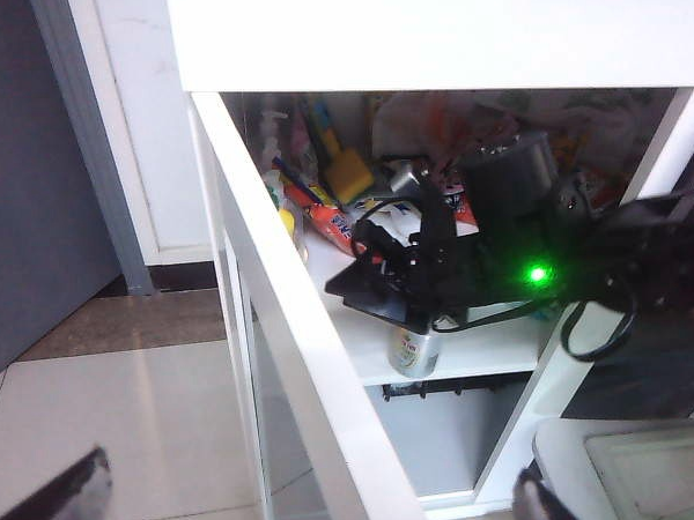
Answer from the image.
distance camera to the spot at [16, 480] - 1109 mm
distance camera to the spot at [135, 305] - 1499 mm
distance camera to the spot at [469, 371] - 714 mm
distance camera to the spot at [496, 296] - 378 mm
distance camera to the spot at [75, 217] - 1286 mm
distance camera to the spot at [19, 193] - 1123 mm
